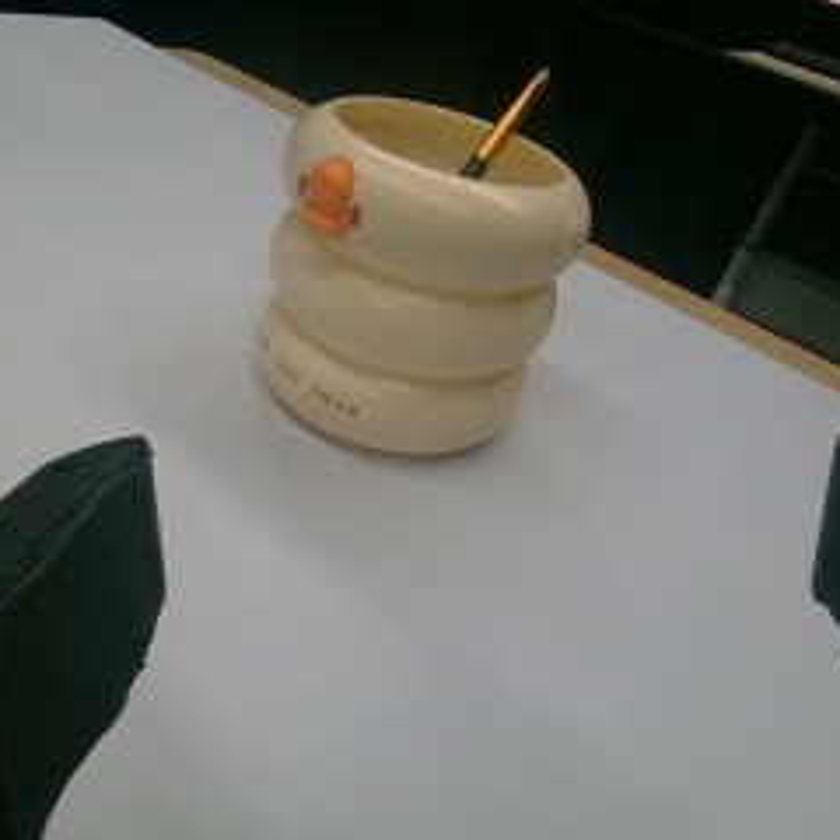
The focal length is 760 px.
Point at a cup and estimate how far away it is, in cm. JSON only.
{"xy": [418, 285], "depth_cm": 22.9}
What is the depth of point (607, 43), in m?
1.517
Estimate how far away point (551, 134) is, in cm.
165.9
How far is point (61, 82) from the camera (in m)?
0.492
